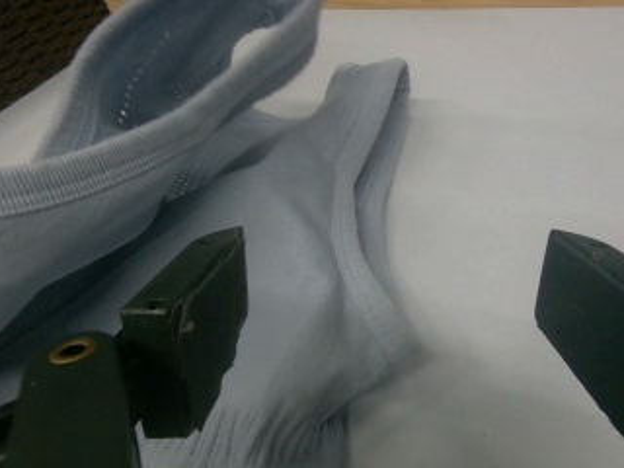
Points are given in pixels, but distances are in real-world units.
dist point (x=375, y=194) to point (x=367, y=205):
10 millimetres.
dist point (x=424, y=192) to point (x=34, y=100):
373 millimetres.
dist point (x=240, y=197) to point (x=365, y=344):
106 millimetres.
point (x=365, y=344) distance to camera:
165 millimetres.
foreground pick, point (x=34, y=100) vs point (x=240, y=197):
Point (x=240, y=197).
